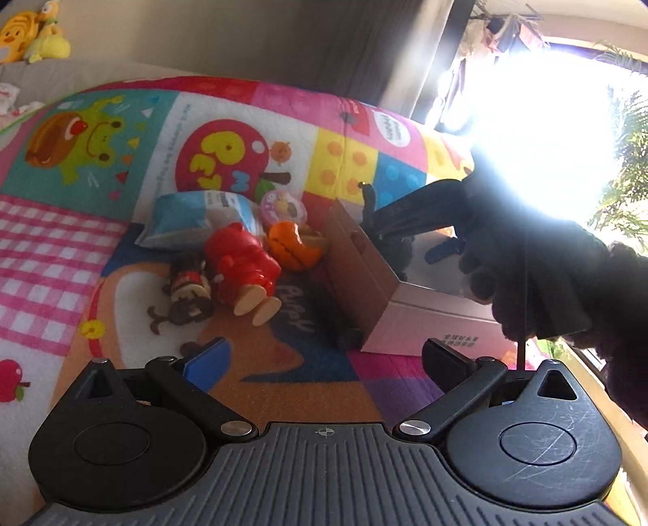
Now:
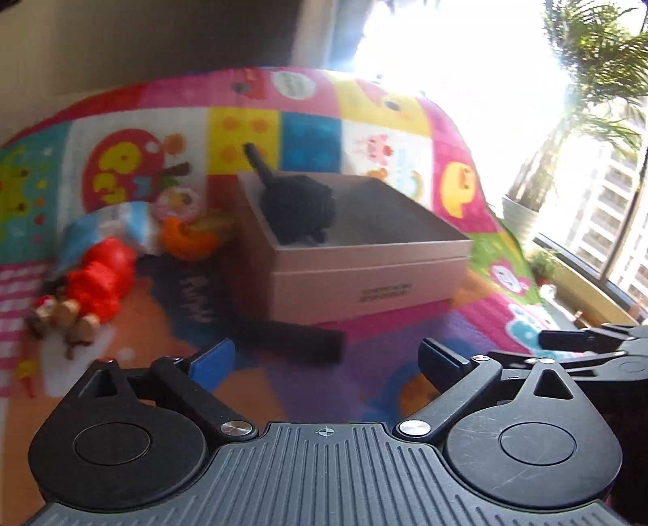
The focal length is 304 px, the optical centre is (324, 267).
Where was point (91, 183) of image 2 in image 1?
[189, 161]
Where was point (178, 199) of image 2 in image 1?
[285, 206]
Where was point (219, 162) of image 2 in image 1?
[318, 182]
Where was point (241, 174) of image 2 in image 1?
[341, 201]
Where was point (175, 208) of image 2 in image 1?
[279, 213]
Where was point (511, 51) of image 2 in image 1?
[567, 133]
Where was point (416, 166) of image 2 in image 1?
hidden
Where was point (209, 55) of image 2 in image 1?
[293, 71]
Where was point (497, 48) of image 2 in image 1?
[555, 128]
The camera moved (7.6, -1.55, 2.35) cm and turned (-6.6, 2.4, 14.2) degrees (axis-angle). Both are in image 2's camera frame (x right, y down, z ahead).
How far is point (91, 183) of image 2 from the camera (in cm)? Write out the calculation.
Same point in image 1: (189, 161)
Lens distortion: too large to triangulate
Estimated depth ≈ 27.4 cm
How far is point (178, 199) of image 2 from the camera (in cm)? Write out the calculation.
Same point in image 1: (285, 206)
Lens distortion: too large to triangulate
Estimated depth ≈ 29.5 cm
